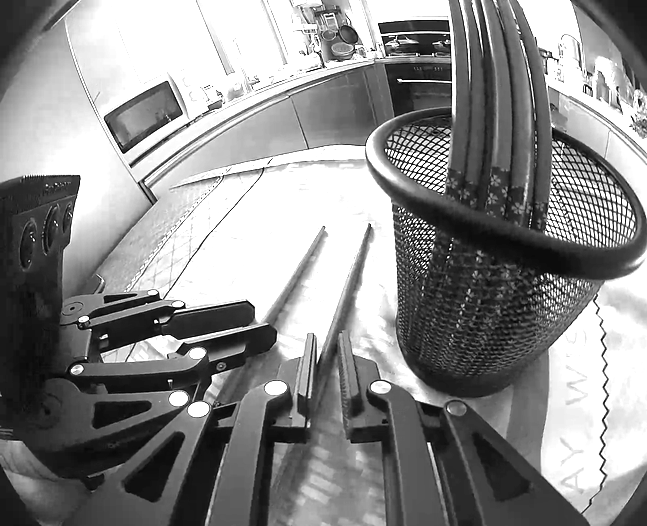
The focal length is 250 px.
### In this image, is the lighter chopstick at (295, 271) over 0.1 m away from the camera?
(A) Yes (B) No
A

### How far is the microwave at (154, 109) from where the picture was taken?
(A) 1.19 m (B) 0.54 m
B

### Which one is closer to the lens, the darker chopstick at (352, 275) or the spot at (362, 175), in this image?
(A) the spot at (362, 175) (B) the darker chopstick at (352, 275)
B

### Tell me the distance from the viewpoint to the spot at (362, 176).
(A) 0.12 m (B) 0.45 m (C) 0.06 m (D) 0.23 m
D

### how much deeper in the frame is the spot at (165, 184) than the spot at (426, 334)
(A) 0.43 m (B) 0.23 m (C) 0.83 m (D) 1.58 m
A

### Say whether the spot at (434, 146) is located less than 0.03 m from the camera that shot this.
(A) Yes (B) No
B

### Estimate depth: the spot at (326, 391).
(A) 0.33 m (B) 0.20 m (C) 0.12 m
C

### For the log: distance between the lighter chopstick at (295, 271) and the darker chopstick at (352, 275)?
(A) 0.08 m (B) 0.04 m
B

